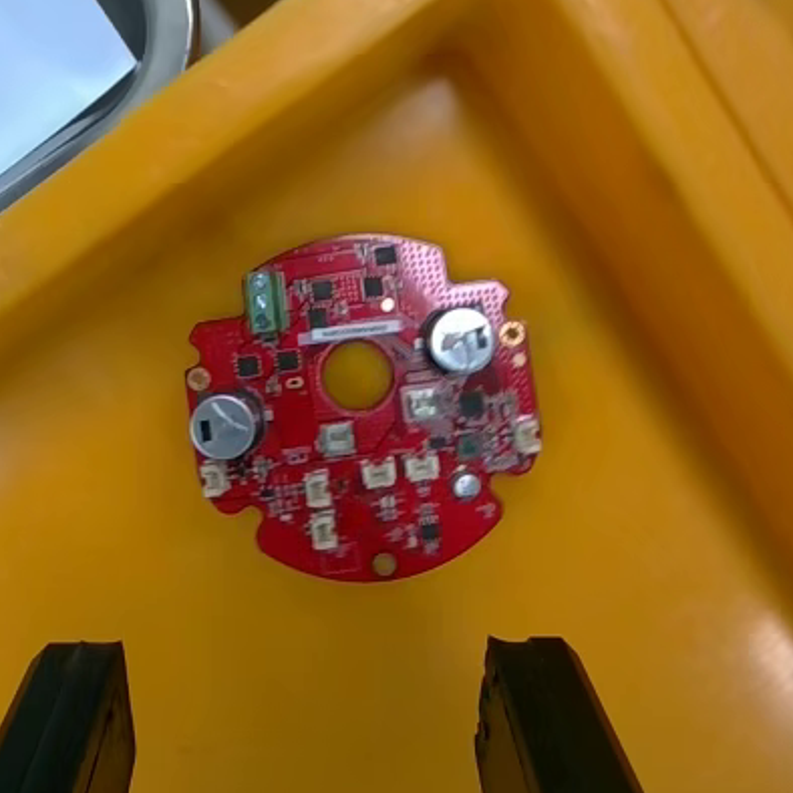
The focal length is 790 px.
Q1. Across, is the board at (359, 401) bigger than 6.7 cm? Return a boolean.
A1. True

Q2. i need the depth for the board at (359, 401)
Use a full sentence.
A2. The distance between the lens and the board at (359, 401) is 21.3 cm.

